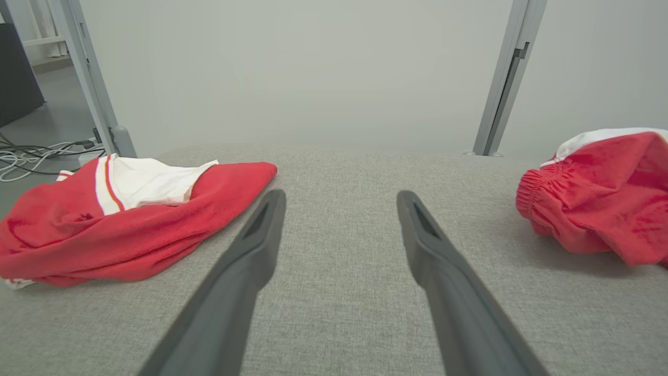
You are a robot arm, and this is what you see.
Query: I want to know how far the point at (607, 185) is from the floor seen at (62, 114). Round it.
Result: ~86 in
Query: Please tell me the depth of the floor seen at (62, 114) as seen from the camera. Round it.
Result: The floor seen at (62, 114) sits about 62 in away.
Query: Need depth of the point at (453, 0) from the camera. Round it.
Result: That's 22 in.
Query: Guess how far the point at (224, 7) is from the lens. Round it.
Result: That's 25 in.
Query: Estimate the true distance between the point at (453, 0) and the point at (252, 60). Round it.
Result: Roughly 18 in in a straight line.
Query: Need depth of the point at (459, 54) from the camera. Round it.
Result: About 24 in.
